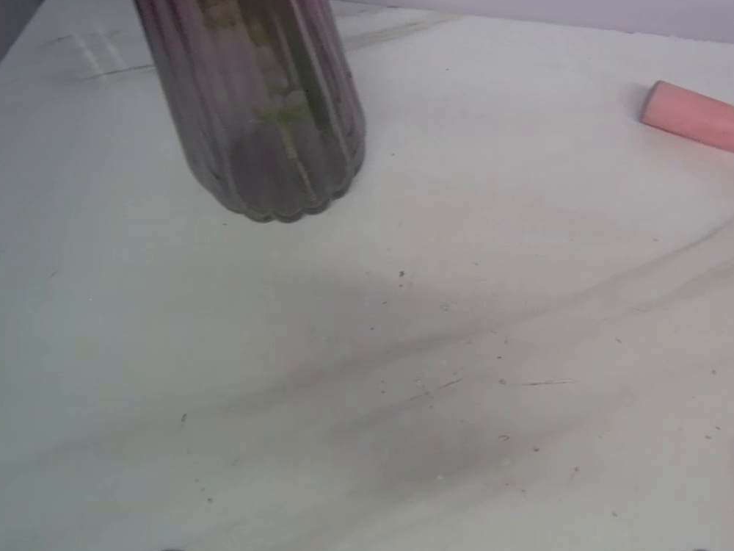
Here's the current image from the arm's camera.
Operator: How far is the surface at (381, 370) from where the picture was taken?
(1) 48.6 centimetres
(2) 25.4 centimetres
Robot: 2
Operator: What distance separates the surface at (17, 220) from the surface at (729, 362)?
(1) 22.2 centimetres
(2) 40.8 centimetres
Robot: 2
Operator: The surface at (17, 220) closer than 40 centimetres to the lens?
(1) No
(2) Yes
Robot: 2
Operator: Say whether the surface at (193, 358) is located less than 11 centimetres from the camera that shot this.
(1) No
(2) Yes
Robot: 1
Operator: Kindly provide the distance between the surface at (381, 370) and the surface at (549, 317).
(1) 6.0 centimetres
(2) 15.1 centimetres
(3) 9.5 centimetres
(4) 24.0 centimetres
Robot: 3
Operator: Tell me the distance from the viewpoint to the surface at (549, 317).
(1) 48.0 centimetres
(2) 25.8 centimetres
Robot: 2
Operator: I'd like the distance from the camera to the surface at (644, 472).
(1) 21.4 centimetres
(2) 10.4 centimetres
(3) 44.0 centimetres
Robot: 1
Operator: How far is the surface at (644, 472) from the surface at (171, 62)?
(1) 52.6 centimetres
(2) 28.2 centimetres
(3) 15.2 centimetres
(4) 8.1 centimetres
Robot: 2
